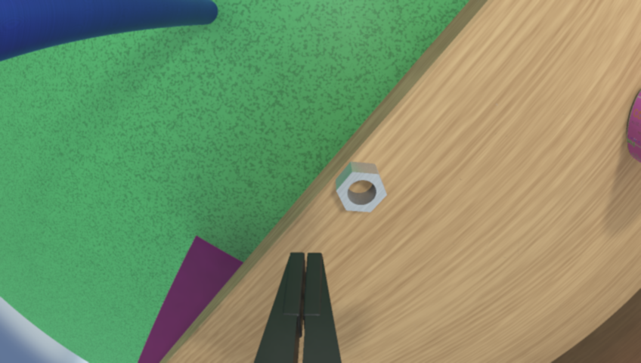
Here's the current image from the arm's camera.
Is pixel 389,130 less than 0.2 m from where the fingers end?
Yep.
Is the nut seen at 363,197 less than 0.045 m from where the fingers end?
Nope.
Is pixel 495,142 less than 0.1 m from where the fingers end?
Nope.
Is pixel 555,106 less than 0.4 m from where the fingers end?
Yep.
